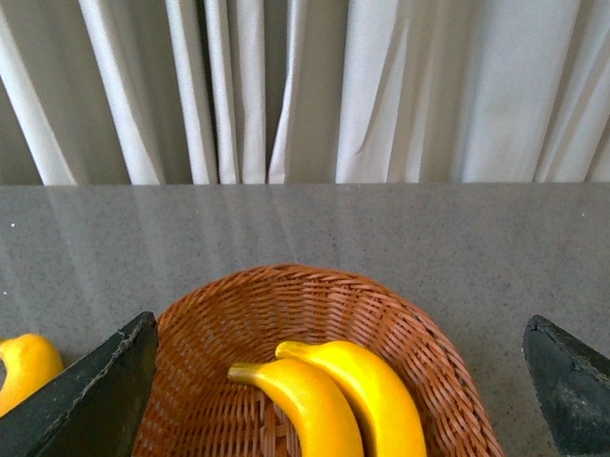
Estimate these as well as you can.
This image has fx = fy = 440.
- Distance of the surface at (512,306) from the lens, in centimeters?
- 43.0 centimeters
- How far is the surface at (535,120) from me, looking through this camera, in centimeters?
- 56.2 centimeters
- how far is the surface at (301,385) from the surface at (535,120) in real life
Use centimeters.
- 46.7 centimeters
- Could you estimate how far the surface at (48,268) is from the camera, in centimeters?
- 48.7 centimeters
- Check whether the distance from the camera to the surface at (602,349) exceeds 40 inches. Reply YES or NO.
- NO
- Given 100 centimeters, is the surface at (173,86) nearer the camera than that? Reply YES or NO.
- YES
